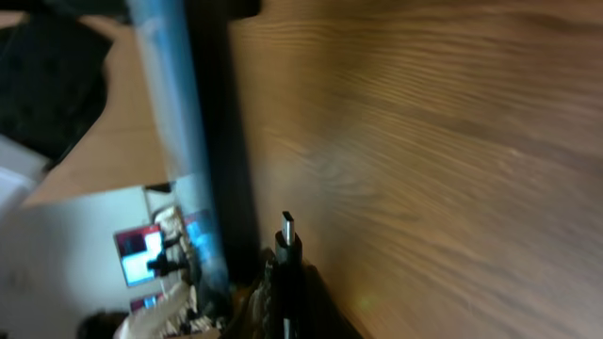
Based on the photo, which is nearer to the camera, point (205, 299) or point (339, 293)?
point (339, 293)

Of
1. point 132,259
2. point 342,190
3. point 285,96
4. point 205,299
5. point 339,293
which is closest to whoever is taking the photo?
point 342,190

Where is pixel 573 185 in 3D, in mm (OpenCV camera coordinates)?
(148, 9, 163)

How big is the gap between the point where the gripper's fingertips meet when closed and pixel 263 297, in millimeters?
27

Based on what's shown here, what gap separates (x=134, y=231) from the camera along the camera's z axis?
2430 mm

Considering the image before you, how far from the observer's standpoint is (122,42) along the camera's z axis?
637 millimetres

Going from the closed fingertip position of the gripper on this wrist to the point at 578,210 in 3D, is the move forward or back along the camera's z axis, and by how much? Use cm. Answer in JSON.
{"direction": "forward", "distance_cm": 6.8}

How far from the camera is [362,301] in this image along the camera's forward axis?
36.1cm

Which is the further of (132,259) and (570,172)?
(132,259)

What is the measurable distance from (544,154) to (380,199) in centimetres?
14.8

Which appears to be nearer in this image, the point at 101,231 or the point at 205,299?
the point at 205,299

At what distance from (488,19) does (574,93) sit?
6.5 centimetres

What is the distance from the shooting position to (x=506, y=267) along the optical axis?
0.665ft

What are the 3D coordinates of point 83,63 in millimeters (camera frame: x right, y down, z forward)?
(-111, -54, 156)

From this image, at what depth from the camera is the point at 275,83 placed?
0.466 metres

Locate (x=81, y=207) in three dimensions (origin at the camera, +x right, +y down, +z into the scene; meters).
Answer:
(-2.249, 0.411, 3.133)

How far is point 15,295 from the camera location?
9.930 feet

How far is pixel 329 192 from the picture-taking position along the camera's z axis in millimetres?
385

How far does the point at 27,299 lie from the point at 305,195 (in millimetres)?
4020

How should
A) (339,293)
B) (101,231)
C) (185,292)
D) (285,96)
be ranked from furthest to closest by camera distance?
1. (101,231)
2. (185,292)
3. (285,96)
4. (339,293)

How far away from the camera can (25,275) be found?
119.55 inches

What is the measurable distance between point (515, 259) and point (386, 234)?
4.70 inches

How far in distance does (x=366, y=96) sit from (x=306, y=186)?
17.8 cm

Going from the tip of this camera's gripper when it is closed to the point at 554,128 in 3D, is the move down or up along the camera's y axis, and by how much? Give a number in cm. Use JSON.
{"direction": "up", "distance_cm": 5.6}

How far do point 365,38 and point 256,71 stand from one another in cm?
27.9

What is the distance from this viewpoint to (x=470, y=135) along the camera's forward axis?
0.209 metres

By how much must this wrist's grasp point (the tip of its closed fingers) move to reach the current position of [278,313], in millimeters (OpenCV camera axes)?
(-4, -4, -30)
